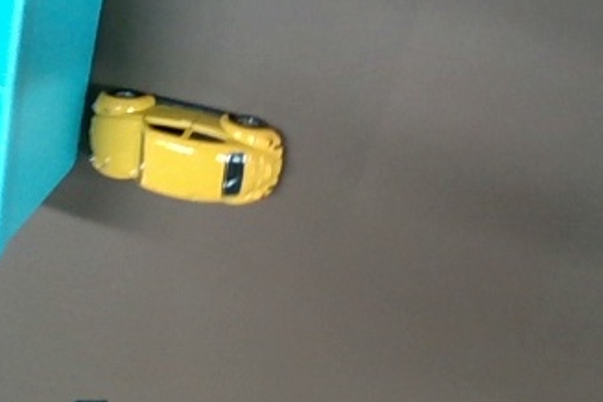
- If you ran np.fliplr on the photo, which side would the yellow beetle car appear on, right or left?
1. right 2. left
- 1
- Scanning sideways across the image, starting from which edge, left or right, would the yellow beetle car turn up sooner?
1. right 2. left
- 2
